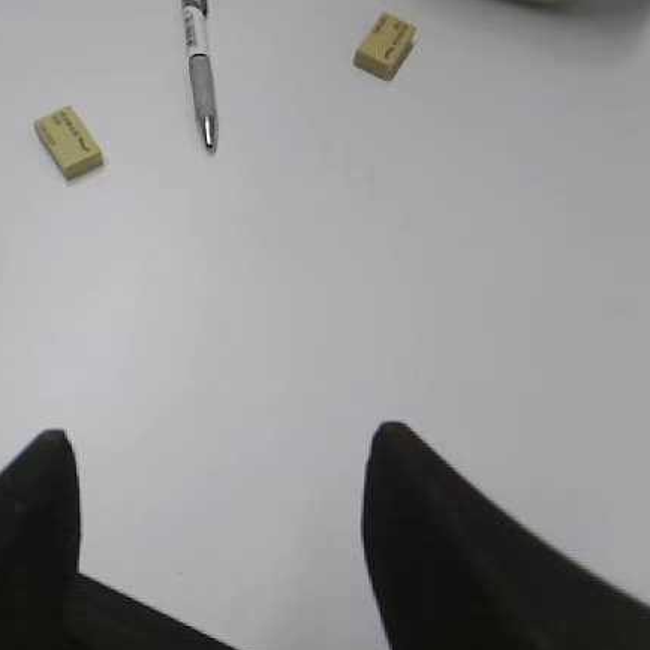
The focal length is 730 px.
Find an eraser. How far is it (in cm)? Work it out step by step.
Pixel: (75, 153)
Edges: (51, 114), (86, 170)
Apparent size = √((86 − 51)² + (170 − 114)²) = 66 px
Real size ≈ 3.3 cm
Distance from the camera = focal length × real size ÷ apparent size = 730 × 3.3 ÷ 66 = 36.5 cm
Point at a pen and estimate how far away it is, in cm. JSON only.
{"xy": [195, 27], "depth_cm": 39.5}
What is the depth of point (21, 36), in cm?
39.7
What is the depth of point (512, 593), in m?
0.074
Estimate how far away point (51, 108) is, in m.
0.382
